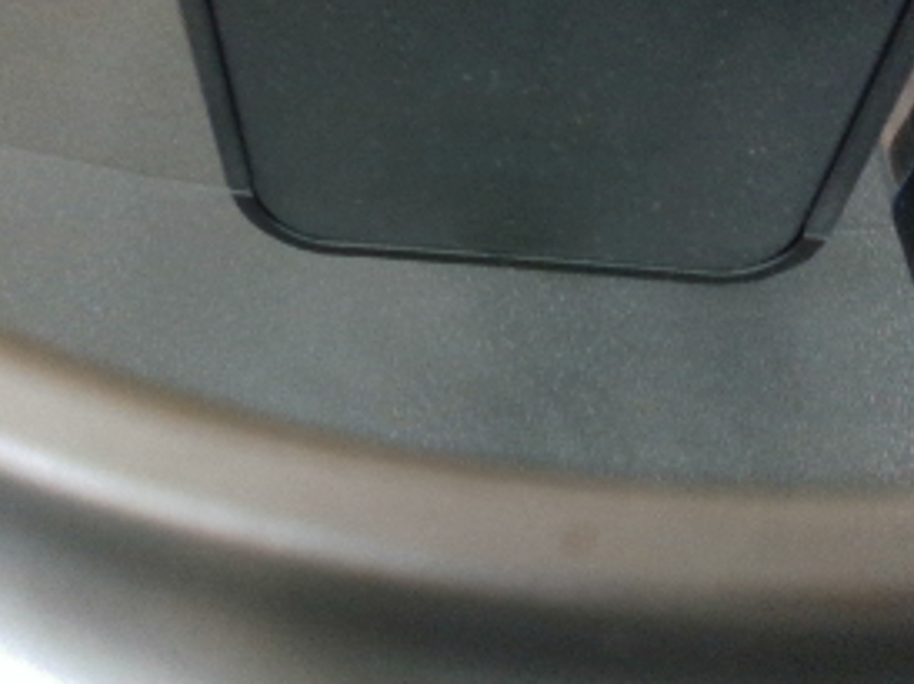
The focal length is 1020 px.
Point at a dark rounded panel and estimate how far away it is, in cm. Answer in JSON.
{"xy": [532, 51], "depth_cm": 16.8}
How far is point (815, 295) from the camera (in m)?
0.340
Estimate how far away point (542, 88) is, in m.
0.174
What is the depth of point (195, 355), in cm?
32.5
